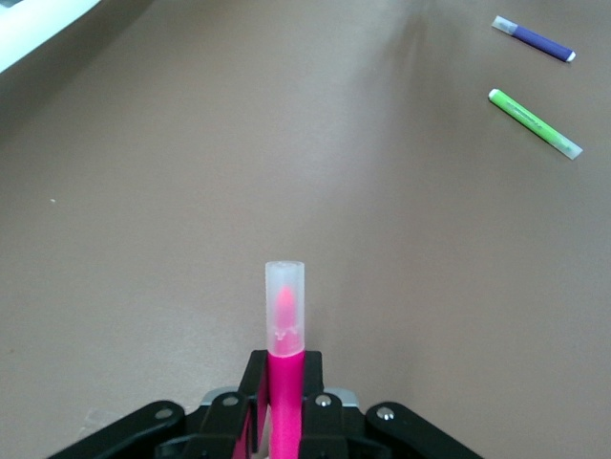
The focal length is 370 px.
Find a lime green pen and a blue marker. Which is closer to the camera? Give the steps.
Lime green pen: pixel (497, 96), depth ≈ 47.4 cm
Blue marker: pixel (506, 26), depth ≈ 58.4 cm
Compare the depths: 47.4 < 58.4
Closer to the camera: lime green pen
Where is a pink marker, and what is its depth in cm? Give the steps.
Position in the image: (283, 274)
Endpoints: (268, 360), (303, 360)
Span in the image = 303 - 268 = 35 px
Physical span ≈ 1.3 cm
Depth = focal length × physical span / span in the image = 370 × 1.3 / 35 = 13.7 cm
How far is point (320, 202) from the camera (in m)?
0.36
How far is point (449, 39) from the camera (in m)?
0.55
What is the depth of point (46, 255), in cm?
29.0
